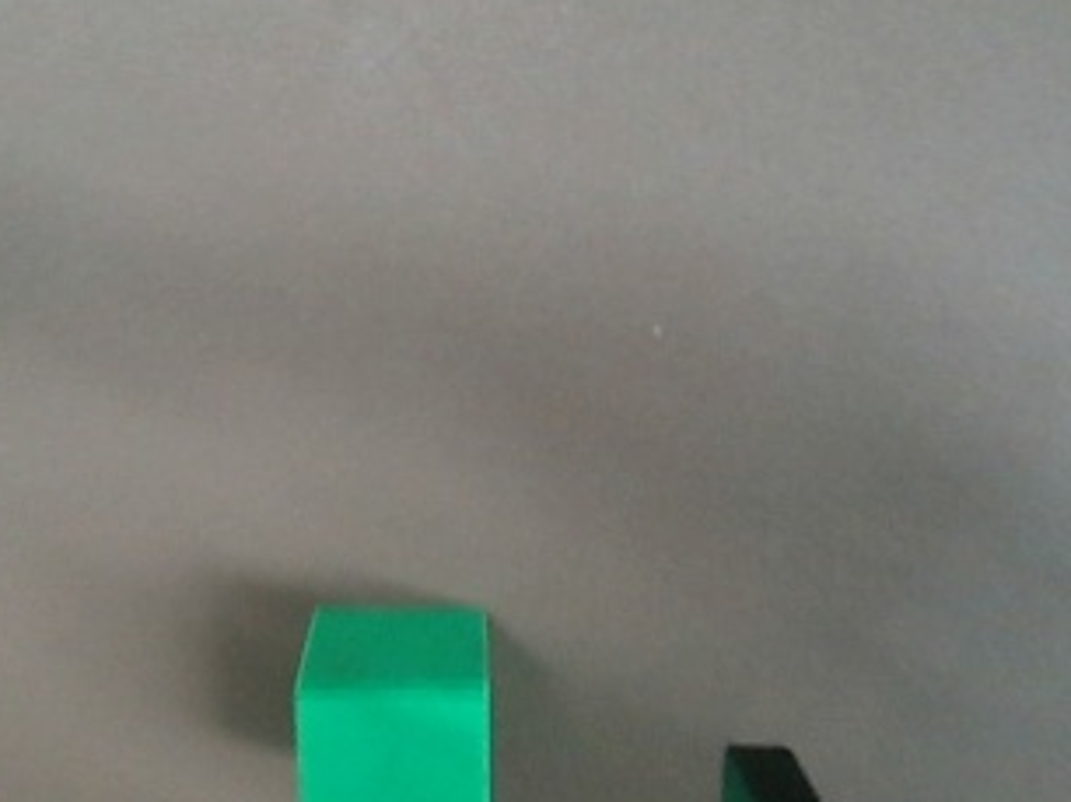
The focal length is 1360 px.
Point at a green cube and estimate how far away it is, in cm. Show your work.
Location: (393, 681)
Edge pixels: (299, 735), (491, 735)
Apparent size = 491 - 299 = 192 px
Physical size: about 3.1 cm
Distance = focal length * physical size / apparent size = 1360 * 3.1 / 192 = 22.0 cm
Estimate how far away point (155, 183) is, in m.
0.238
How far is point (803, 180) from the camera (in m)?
0.233
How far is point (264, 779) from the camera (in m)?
0.259
